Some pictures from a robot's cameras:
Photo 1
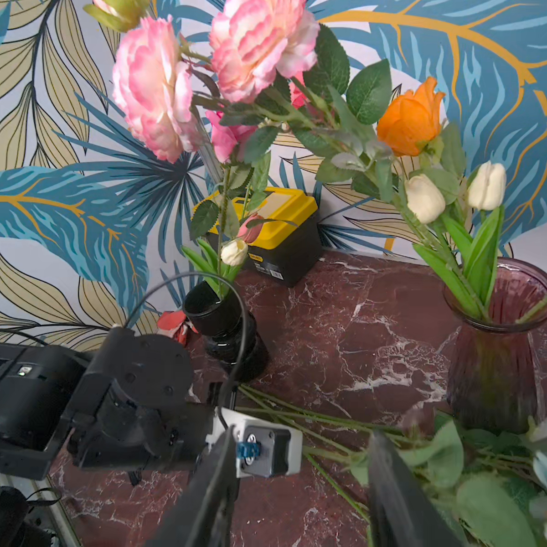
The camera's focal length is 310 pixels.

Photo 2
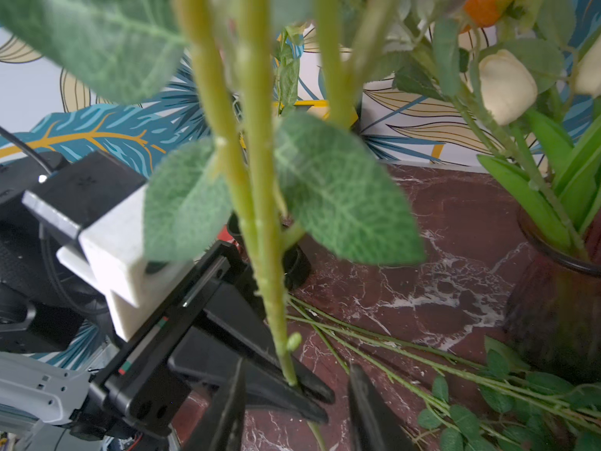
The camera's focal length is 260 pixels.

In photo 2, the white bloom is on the right.
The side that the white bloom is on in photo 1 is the right.
